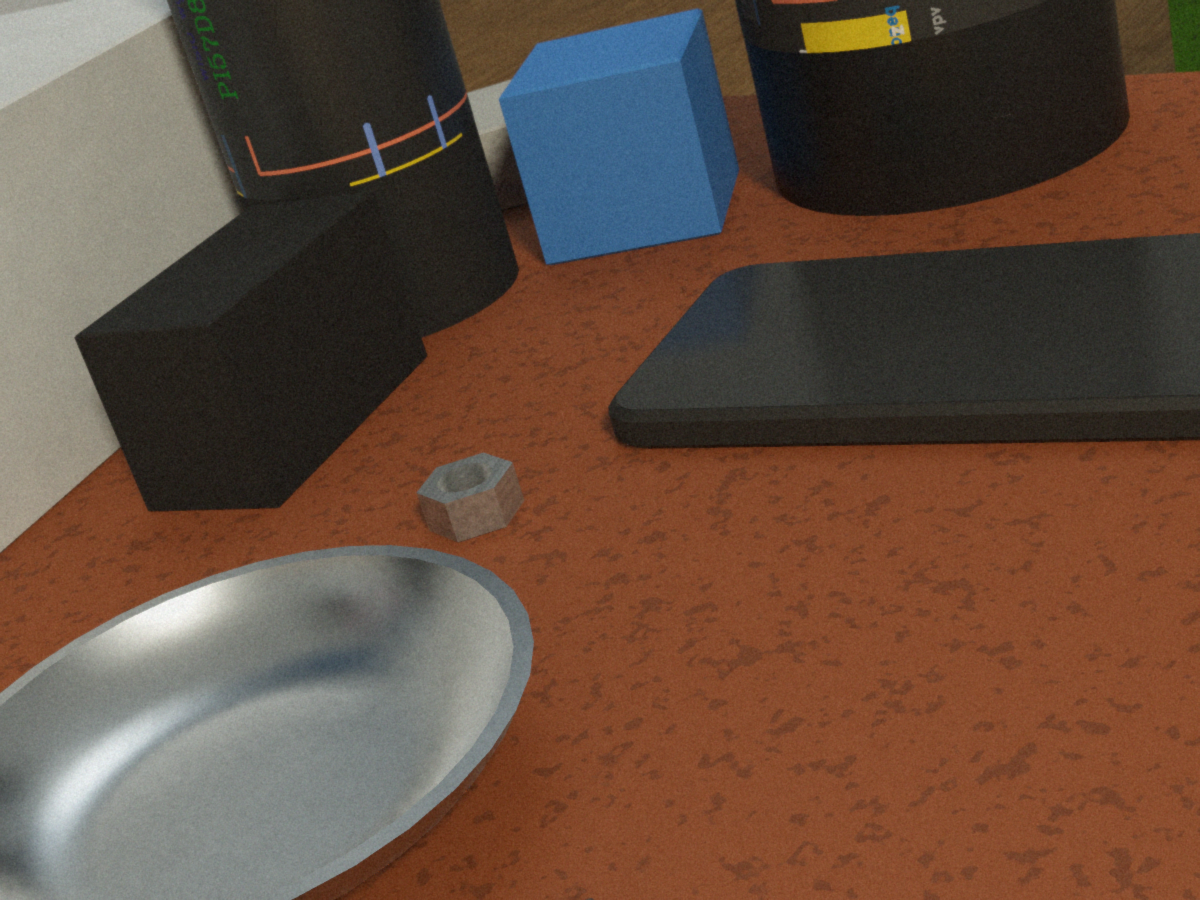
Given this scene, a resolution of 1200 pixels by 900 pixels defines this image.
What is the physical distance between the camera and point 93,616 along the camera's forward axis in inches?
13.00

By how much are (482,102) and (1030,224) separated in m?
0.183

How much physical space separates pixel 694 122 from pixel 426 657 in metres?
0.184

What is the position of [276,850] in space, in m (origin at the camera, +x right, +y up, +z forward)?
(-0.045, -0.056, 0.243)

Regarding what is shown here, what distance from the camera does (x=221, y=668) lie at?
0.937ft

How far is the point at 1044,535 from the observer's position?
10.67 inches

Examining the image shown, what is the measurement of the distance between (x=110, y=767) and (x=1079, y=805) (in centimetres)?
14.7

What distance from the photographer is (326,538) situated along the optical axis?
1.096 feet

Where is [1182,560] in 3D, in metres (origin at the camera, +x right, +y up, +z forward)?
(0.085, -0.016, 0.256)

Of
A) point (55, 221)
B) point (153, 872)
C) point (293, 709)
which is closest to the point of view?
point (153, 872)

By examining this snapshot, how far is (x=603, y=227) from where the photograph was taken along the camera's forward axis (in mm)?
429

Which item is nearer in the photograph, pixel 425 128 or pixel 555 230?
pixel 425 128

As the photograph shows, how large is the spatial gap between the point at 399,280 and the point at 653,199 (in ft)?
0.225

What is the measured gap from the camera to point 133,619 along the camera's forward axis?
28.7 cm

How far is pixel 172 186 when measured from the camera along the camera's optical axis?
0.423m

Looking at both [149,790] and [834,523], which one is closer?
[149,790]

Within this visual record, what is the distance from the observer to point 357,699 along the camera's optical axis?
272 mm

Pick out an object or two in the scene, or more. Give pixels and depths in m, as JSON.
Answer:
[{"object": "bowl", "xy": [259, 729], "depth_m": 0.272}, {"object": "block", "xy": [255, 354], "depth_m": 0.346}]
